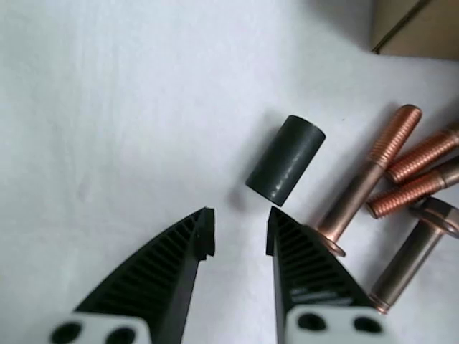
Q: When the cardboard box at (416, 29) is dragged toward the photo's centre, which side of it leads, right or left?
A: left
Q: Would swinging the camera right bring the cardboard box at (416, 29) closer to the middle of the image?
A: yes
